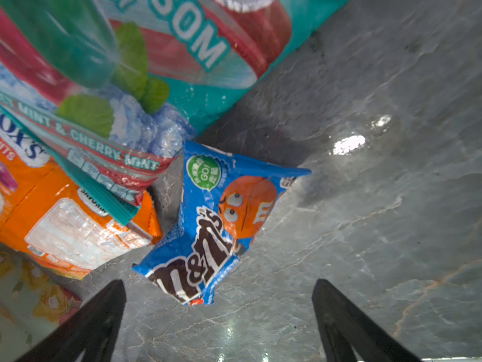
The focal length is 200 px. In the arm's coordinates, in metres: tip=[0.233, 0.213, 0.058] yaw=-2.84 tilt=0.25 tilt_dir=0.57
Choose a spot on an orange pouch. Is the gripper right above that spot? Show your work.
Orange pouch: pixel (14, 187)
Spot straight below the gripper: (225, 263)
Gap right in the image ≈ -0.129 m
Gap up in the image ≈ 0.024 m
Image right, in the arm's axes = (cos(yaw), sin(yaw)) = (cos(-2.84), sin(-2.84)) = (-0.955, -0.297)
Image up, in the arm's axes = (-sin(yaw), cos(yaw)) = (0.297, -0.955)
Move = gap right × image right + gap up × image up = -0.129 × (-0.955, -0.297) + 0.024 × (0.297, -0.955) = (0.130, 0.015) m
New position = tip + move = (0.233, 0.213) + (0.130, 0.015) = (0.363, 0.228) m
Length of the move = √(0.130² + 0.015²) = 0.131 m
Lined up (within 0.02 m)? 0.131 ≥ 0.02, so no
